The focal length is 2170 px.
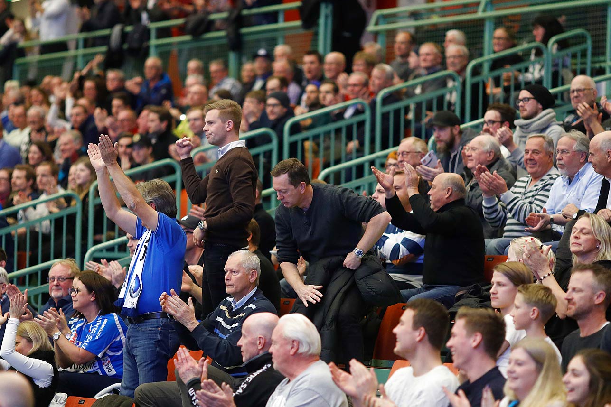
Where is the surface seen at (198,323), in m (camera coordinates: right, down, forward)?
(-0.61, 0.68, 12.28)

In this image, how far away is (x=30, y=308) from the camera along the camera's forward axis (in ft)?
52.1

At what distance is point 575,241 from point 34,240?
353 inches

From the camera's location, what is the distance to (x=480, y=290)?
1386cm

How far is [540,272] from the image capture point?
1216 centimetres

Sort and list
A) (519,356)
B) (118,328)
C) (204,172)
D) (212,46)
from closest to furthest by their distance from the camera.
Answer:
1. (519,356)
2. (118,328)
3. (204,172)
4. (212,46)

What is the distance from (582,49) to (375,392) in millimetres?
12187

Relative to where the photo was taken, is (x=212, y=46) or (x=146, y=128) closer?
(x=146, y=128)

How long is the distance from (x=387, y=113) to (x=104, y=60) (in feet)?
30.5

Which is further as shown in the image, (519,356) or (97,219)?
(97,219)

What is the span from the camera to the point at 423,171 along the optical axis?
15.2 metres

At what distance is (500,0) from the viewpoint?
23151 mm

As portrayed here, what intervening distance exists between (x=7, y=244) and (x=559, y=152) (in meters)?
7.21

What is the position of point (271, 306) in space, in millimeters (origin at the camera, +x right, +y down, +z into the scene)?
(-207, 623, 13120)

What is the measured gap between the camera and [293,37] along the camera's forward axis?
25942mm

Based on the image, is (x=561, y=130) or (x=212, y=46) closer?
(x=561, y=130)

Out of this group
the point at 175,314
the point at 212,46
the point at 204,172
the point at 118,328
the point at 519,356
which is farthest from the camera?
the point at 212,46

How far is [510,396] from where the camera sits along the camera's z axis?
9328 millimetres

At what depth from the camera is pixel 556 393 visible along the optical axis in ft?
30.1

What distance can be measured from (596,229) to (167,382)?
2.60 meters

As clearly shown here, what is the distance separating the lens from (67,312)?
15.7 metres

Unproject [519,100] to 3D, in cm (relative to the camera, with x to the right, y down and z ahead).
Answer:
(177, -85, 1788)

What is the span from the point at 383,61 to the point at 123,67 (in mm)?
6936
